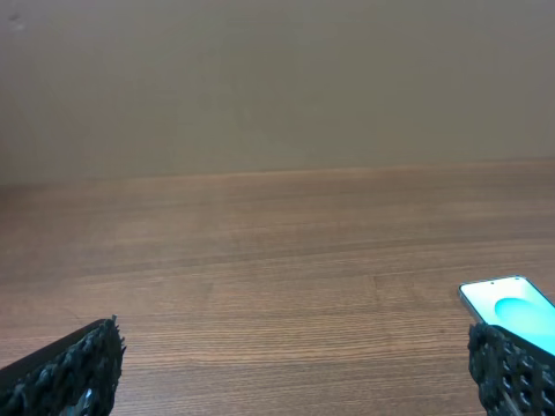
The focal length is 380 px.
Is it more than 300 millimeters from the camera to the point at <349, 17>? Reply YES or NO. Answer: YES
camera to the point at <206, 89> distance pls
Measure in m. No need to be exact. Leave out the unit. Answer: 0.58
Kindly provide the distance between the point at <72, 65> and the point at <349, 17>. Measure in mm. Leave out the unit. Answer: 413
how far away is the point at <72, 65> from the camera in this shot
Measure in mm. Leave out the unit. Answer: 574
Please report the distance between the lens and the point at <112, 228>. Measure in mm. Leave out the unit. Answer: 516
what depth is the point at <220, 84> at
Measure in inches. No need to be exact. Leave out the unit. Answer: 23
